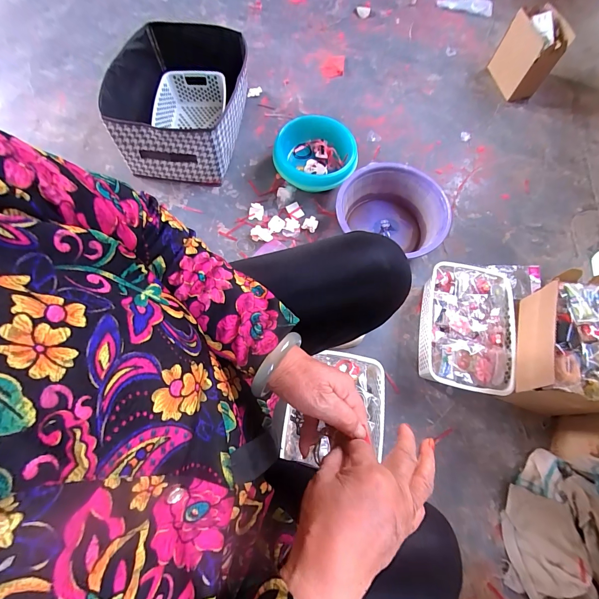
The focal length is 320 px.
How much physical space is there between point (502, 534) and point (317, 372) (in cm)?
72.0

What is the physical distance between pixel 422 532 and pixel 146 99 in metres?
1.325

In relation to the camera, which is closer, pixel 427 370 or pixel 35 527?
pixel 35 527

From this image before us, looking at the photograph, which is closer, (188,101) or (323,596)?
(323,596)

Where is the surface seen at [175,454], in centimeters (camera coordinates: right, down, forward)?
(-7.8, 9.7, 19.8)

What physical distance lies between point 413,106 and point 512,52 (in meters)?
0.337

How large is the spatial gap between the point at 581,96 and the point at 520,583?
1.484m

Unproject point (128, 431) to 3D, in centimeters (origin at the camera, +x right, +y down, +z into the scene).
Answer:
(-9.5, 7.4, 17.7)

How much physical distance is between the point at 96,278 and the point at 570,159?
1.389 metres

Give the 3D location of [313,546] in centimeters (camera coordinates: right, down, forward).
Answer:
(1.0, 17.1, 22.0)

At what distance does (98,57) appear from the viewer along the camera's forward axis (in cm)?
123.3

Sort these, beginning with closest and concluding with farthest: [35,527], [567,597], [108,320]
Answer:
[35,527]
[108,320]
[567,597]

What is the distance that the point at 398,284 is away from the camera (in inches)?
14.88

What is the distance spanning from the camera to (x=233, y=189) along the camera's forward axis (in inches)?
38.02

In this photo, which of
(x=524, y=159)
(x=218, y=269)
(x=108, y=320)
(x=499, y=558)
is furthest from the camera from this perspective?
(x=524, y=159)

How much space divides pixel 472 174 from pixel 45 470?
3.866 feet

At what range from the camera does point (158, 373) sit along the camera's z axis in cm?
20.1

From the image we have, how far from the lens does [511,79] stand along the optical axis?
1048 millimetres

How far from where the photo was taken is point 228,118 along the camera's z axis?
845 millimetres

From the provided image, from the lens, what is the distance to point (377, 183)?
89.9 centimetres

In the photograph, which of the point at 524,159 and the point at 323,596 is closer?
the point at 323,596

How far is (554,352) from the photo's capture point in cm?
60.7

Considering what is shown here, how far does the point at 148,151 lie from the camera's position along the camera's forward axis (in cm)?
89.7
